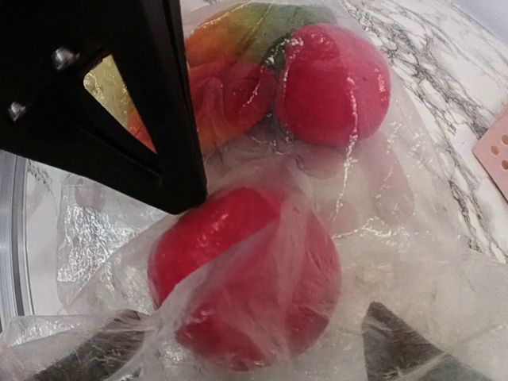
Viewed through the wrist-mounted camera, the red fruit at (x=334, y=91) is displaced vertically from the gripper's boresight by 2.9 inches up.
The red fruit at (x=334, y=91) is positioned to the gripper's right.
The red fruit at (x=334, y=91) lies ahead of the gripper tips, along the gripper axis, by 3.1 inches.
